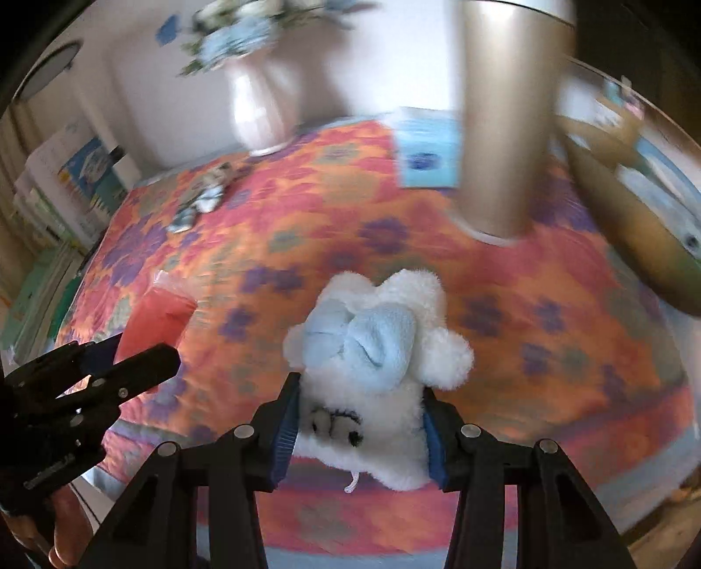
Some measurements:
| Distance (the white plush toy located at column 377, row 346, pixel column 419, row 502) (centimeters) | 8.3 |
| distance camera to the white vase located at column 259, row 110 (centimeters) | 27.4 |
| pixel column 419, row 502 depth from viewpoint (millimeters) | 101 |
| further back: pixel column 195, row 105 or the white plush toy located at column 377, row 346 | pixel column 195, row 105 |
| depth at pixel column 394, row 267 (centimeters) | 18.0 |
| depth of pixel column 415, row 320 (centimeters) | 9.3 |
